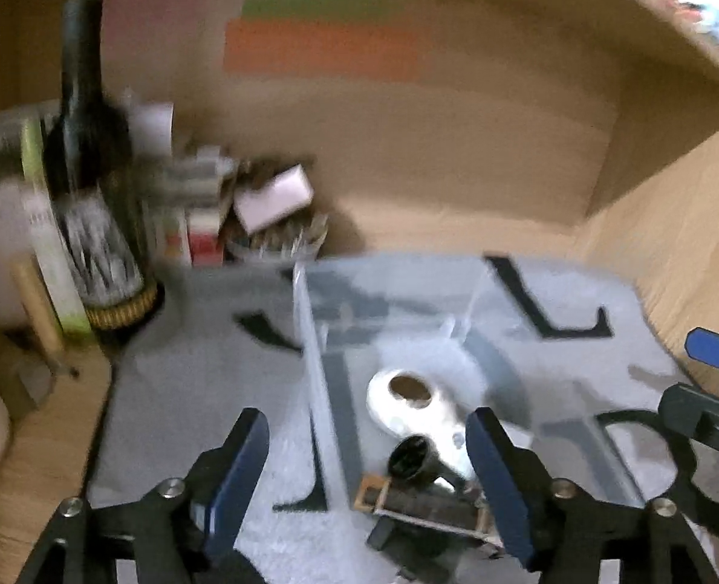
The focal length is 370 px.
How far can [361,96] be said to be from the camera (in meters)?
0.372

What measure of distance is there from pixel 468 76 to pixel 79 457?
1.751 feet

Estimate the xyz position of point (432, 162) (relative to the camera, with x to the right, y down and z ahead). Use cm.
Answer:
(8.8, -16.1, 43.4)

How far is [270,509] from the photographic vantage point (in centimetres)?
19.5

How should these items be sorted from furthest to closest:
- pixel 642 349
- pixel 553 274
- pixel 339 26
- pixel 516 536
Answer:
pixel 553 274 > pixel 642 349 > pixel 339 26 > pixel 516 536

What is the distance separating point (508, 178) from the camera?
1.512ft

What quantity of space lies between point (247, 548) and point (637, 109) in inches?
25.62

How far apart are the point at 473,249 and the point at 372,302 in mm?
276

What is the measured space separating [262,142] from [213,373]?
0.255 meters

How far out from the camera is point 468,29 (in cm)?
33.3

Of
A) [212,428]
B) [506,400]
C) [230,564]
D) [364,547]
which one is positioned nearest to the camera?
[230,564]

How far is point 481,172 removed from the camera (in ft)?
1.480

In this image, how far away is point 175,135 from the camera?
0.334 metres

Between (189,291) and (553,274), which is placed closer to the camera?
(189,291)

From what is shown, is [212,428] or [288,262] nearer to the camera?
[212,428]

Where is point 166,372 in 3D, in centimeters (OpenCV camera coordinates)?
(-15.5, 6.2, 26.4)

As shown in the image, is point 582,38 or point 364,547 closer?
point 364,547

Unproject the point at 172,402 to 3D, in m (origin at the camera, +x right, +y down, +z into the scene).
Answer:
(-0.142, 0.081, 0.247)

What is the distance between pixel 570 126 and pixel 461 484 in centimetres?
47.7

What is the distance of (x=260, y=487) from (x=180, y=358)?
130mm

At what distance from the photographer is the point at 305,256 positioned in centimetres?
36.5

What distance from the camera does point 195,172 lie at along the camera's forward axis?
11.28 inches

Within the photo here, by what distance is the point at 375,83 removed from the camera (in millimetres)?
365
